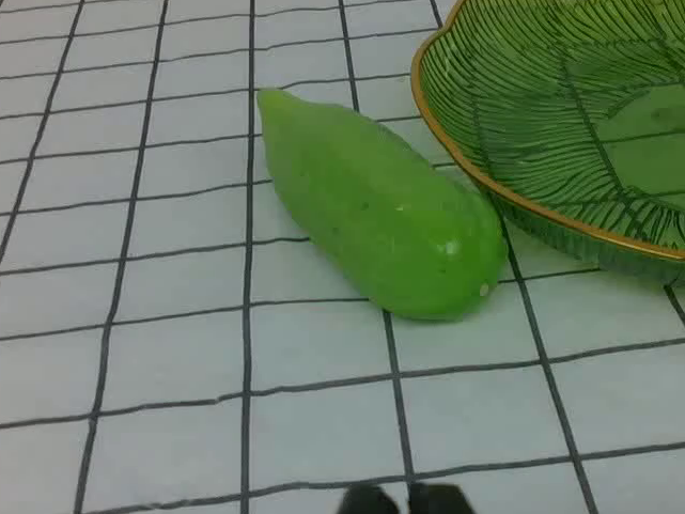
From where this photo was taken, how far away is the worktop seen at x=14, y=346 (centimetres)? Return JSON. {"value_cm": 33.2}
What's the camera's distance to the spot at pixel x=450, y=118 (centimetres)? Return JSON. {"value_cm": 39.0}
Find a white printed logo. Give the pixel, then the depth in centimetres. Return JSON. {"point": null, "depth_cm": null}
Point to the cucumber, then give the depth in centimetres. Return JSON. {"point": [383, 209], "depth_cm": 30.7}
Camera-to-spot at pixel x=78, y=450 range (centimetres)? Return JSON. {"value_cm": 29.2}
